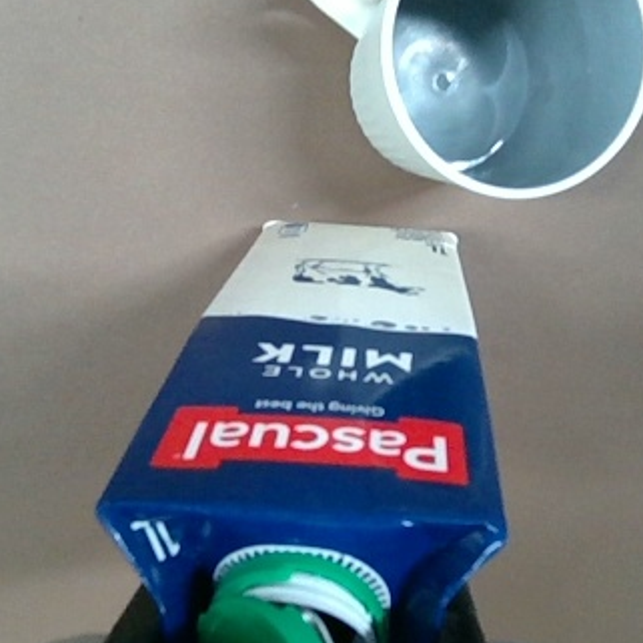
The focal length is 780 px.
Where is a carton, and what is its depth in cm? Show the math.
Location: (299, 503)
Opposite edges: (116, 540), (497, 487)
Size in pixels = sqrt((497 - 116)^2 + (540 - 487)^2) = 385 px
Physical size ≈ 6.4 cm
Depth = focal length * physical size / size in pixels = 780 * 6.4 / 385 = 13.0 cm
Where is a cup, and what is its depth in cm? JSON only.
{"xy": [503, 59], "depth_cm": 30.8}
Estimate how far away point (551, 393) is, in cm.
35.0
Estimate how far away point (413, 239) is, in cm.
26.9
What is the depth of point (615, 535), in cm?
37.1
